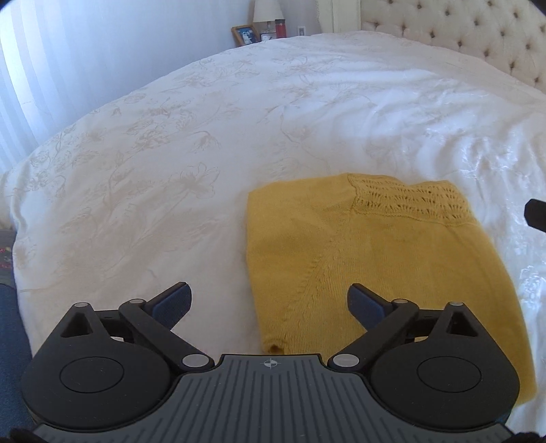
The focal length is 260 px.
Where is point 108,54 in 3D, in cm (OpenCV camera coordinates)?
(-82.0, -85.1, 86.8)

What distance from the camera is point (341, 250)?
0.18 metres

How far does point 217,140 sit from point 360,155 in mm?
198

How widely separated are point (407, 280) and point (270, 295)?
0.10 meters

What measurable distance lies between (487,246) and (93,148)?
0.59 metres

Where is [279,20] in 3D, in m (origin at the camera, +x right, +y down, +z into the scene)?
(0.041, -1.152, 1.116)

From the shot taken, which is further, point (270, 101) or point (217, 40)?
point (217, 40)

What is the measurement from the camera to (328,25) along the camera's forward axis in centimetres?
118.3

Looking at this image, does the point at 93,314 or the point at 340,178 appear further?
the point at 340,178

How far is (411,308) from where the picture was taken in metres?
0.09

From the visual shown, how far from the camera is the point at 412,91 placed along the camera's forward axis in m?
0.45

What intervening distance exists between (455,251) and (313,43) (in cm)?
94.0

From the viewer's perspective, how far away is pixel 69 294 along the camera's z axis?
0.19 meters

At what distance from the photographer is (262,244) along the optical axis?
19.1 cm

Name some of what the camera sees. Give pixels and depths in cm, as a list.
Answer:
- bed (153, 163): 32.3 cm

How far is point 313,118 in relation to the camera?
1.219ft

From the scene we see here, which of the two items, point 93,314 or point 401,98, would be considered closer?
point 93,314

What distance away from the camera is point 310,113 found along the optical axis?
38.3cm
